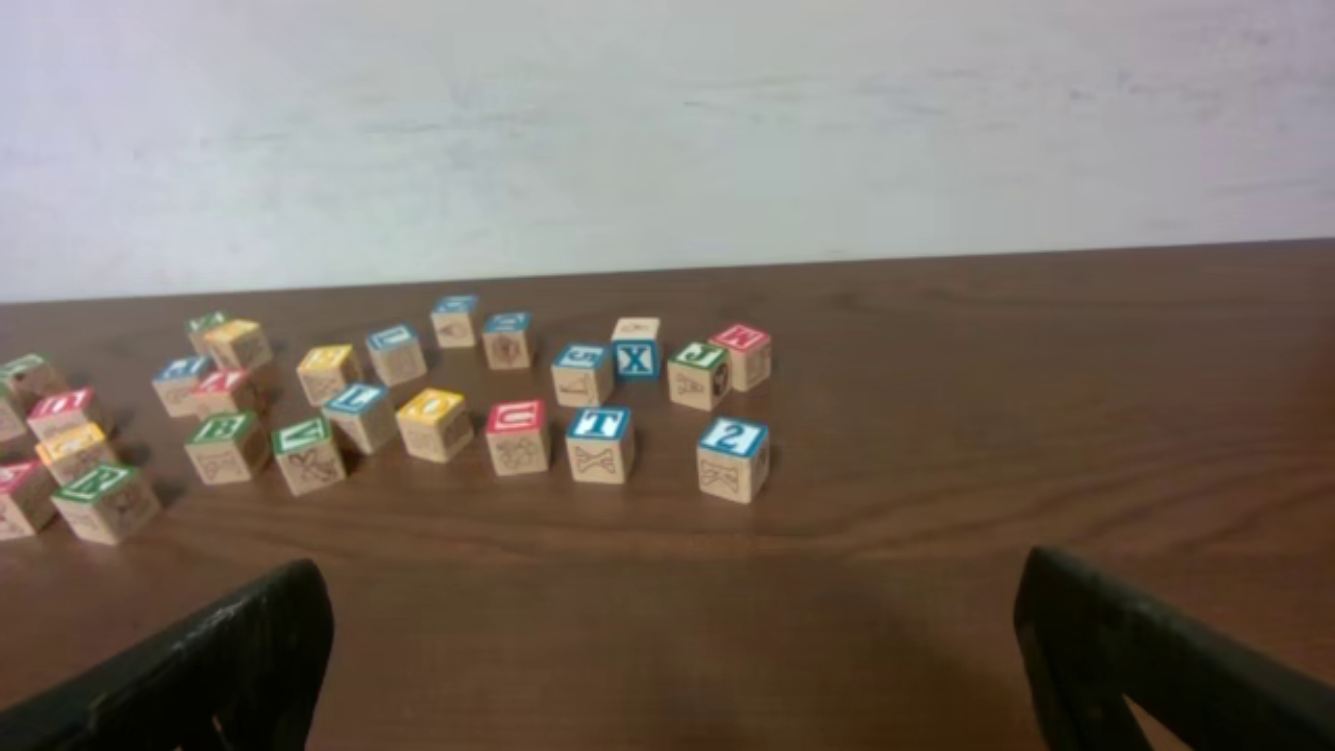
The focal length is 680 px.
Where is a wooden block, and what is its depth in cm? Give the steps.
Pixel: (731, 451)
Edges: (733, 420), (733, 499)
Size in the image = 499 - 420 = 79 px
Real size ≈ 4.1 cm
Depth = focal length · real size / size in the image = 680 · 4.1 / 79 = 35.3 cm
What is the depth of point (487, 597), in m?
0.31
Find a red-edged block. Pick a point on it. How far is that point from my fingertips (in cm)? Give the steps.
Where the fingertips would meet: at (659, 621), depth ≈ 9.5 cm
Red-edged block: at (747, 345), depth ≈ 43.2 cm
Ahead = object depth - fingertip depth = 43.2 - 9.5 = 33.7 cm
Right of the fingertips ≈ 5.6 cm
Down from the fingertips ≈ -5.2 cm
Distance = √(ahead² + right² + down²) = √(33.7² + 5.6² + (-5.2)²) = 34.6 cm
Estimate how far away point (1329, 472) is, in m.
0.34
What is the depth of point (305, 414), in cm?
45.8
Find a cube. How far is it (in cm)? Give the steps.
Pixel: (599, 437)
Edges: (600, 407), (600, 482)
Size in the image = 482 - 407 = 75 px
Real size ≈ 4.1 cm
Depth = focal length · real size / size in the image = 680 · 4.1 / 75 = 37.2 cm
